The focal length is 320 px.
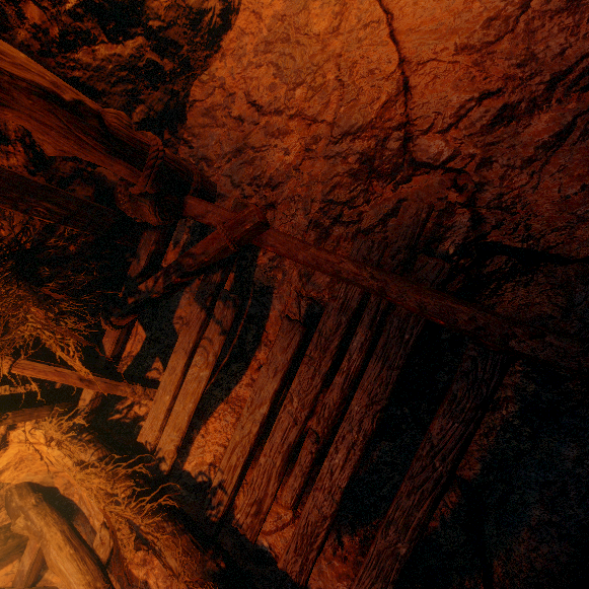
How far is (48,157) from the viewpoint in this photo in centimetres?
277

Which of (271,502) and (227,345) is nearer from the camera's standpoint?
(271,502)

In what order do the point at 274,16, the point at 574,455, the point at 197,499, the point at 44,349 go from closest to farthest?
the point at 574,455
the point at 197,499
the point at 44,349
the point at 274,16

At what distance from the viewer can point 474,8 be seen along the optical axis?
2772 mm

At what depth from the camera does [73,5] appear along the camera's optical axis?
2.43 metres

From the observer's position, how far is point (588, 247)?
7.10 ft

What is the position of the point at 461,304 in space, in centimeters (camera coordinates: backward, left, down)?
(-201, -102, 6)

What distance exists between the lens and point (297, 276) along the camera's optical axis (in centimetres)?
301

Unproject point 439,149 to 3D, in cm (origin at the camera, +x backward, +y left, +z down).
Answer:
(-267, -116, -116)

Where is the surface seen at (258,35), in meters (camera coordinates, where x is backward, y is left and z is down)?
(-3.61, 0.40, -2.82)

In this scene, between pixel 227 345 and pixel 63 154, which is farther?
pixel 227 345

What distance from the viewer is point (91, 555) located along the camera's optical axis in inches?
125

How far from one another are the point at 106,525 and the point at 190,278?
2.81 metres

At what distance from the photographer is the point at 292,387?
2654 millimetres

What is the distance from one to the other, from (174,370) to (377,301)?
2.07 metres

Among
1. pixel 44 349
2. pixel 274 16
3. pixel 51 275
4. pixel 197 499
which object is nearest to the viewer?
pixel 51 275

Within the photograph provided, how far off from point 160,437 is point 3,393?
1.64 m

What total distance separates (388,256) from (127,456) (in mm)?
3120

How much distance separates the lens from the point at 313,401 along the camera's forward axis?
257 centimetres

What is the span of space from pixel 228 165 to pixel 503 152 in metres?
2.58

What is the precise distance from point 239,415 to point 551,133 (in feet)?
11.3

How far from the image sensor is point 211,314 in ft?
10.2

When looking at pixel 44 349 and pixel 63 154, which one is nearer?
pixel 63 154
